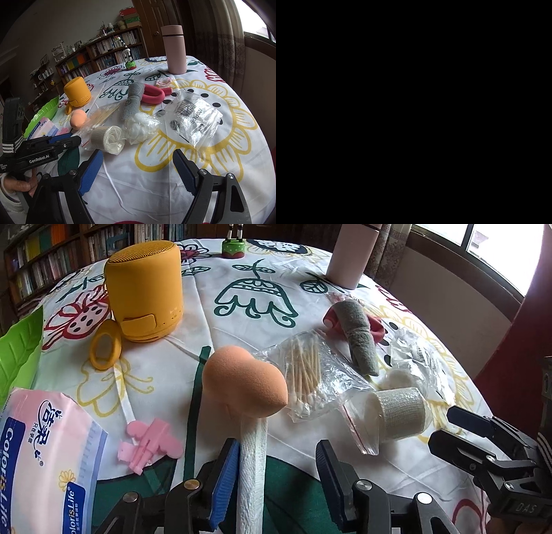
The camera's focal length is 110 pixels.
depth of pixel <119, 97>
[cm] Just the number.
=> 26.7
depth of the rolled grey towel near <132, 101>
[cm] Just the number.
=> 19.0
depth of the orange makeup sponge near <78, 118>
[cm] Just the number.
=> 19.2
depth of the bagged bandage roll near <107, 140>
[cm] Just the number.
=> 12.7
